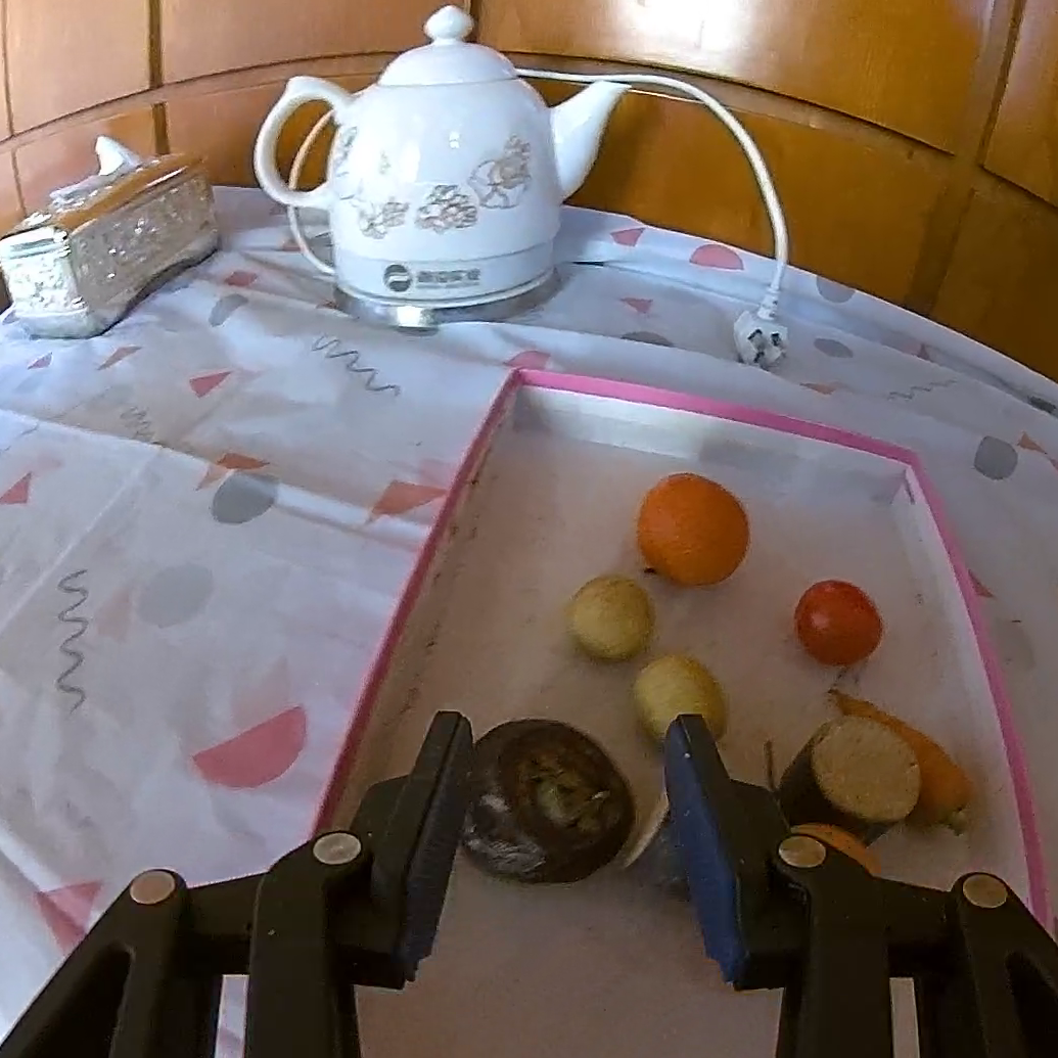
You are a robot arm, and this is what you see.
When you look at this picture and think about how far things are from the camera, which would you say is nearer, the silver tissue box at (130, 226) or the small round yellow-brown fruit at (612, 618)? The small round yellow-brown fruit.
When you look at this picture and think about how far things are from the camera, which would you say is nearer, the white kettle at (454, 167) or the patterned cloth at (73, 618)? The patterned cloth.
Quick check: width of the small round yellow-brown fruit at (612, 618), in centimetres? About 2.5 cm.
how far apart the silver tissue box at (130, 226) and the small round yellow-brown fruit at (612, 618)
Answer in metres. About 0.453 m.
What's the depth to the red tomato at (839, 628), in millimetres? About 188 mm.
